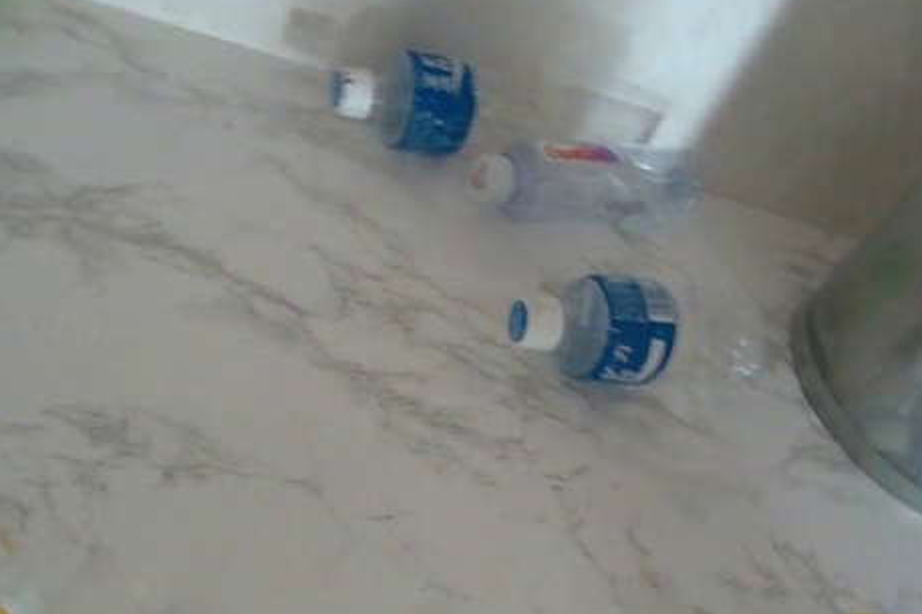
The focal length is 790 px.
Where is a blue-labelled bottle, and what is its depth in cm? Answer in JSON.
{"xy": [421, 99], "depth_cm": 51.1}
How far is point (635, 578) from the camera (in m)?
0.420
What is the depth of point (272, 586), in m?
0.352
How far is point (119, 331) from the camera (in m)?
0.399
